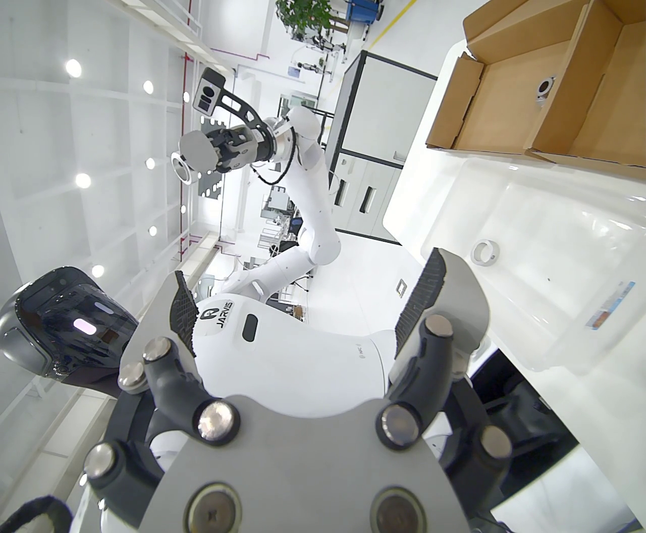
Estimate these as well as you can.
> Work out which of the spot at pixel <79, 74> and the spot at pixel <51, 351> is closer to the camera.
the spot at pixel <51, 351>
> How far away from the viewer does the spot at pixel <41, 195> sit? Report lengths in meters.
2.92 m
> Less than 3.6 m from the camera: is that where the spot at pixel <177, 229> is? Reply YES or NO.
NO
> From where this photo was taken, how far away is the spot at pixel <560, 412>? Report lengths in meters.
0.28 m
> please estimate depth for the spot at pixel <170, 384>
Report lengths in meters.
0.07 m
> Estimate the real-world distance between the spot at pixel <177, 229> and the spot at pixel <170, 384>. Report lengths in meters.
6.97 m
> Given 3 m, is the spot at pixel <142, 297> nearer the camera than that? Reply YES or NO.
NO
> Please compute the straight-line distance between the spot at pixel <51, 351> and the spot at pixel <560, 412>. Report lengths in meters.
0.75 m
